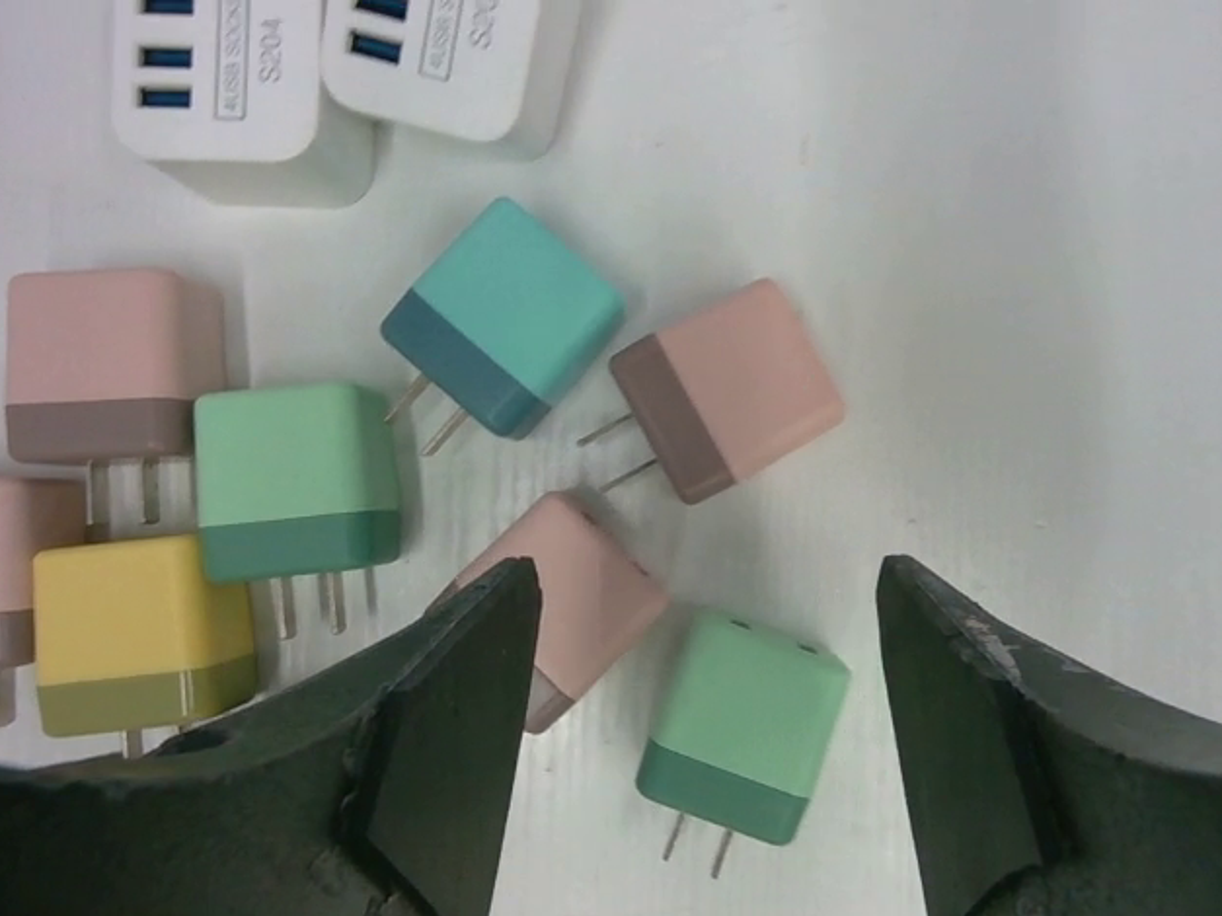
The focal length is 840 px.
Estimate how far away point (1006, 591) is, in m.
0.224
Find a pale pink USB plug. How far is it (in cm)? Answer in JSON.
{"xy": [112, 330], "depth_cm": 19.7}
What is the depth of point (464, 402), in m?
0.198
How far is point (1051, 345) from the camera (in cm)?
22.6
